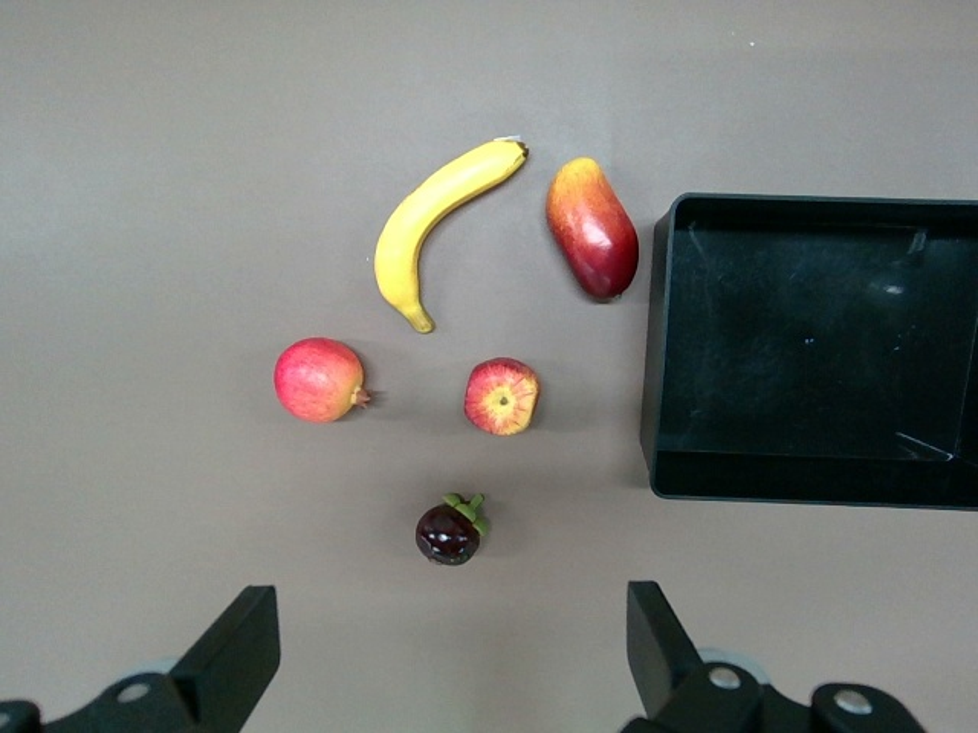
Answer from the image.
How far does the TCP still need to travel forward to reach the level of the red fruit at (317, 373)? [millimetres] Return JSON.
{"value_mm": 348}
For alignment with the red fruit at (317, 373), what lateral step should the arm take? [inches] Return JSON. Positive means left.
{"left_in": 5.6}
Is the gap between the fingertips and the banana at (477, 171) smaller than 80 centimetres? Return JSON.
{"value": true}
